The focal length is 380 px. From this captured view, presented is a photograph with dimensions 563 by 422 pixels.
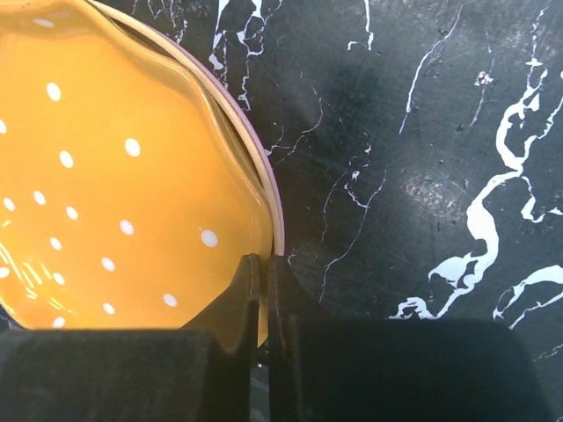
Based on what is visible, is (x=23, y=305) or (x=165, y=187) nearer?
(x=165, y=187)

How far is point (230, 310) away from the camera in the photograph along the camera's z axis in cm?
8.8

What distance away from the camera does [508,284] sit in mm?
191

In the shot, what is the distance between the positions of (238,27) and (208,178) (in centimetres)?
7.2

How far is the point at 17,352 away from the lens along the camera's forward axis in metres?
0.031

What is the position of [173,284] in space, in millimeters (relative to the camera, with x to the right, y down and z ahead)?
(-53, 36, 186)

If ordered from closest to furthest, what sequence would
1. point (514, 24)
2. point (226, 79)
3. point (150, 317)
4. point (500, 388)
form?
1. point (500, 388)
2. point (514, 24)
3. point (226, 79)
4. point (150, 317)

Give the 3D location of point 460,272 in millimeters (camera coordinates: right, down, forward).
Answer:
(90, 31, 193)

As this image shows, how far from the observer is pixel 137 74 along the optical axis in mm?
151

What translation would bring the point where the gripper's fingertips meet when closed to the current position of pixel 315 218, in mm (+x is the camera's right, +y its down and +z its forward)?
(23, -17, 49)

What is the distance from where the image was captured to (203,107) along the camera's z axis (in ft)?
0.464

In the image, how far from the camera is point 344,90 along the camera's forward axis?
17.2 cm

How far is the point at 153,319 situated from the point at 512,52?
20.9 centimetres

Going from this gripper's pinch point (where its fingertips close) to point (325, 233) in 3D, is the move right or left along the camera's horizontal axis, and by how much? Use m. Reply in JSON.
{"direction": "right", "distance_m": 0.028}

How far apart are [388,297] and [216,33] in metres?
0.158

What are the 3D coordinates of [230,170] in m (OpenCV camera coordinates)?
(-0.020, -0.015, 0.147)

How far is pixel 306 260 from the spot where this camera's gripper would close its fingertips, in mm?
62

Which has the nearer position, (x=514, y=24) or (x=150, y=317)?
(x=514, y=24)

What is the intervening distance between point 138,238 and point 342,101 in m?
0.117

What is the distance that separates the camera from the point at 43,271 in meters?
0.219

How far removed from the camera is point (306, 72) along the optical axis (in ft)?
0.565

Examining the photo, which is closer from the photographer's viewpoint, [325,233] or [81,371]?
[81,371]

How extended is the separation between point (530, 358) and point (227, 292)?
0.187 meters

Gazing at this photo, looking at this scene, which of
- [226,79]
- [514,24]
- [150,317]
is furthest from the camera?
[150,317]

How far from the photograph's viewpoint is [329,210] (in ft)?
0.639

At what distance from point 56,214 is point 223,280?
0.100 meters

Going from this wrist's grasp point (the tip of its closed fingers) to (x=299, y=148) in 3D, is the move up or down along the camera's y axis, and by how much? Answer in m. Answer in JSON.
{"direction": "up", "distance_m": 0.051}
